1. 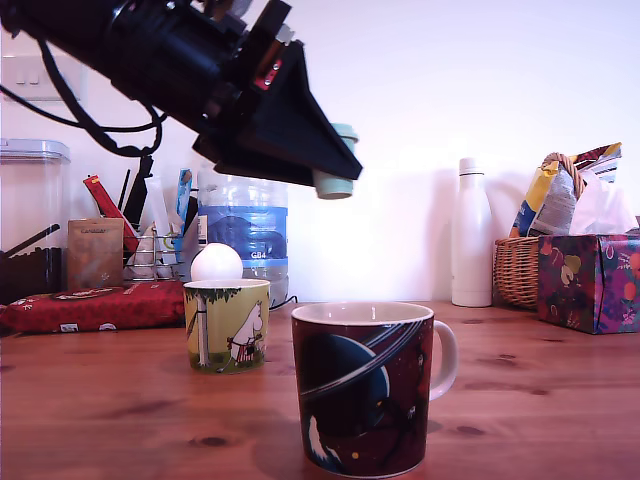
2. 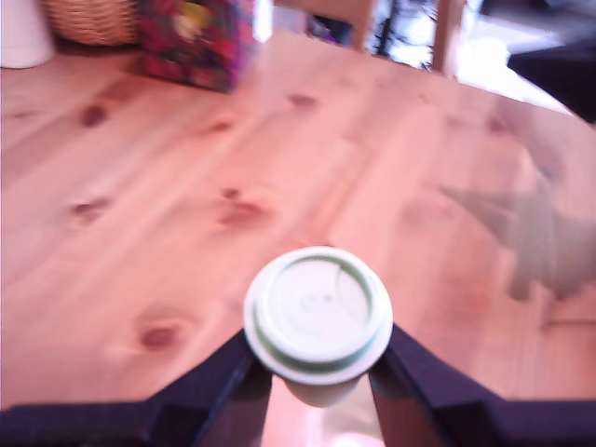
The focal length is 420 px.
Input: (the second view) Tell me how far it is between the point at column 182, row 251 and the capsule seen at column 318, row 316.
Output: 0.271 meters
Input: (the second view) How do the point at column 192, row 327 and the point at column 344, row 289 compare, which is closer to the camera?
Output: the point at column 344, row 289
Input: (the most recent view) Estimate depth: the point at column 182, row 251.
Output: 0.342 meters
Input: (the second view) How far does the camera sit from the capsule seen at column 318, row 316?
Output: 0.090 meters
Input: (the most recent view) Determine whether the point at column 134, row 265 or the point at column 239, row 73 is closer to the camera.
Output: the point at column 134, row 265
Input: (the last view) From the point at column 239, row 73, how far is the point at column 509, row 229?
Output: 0.351 meters
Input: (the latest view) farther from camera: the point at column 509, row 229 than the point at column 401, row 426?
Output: yes
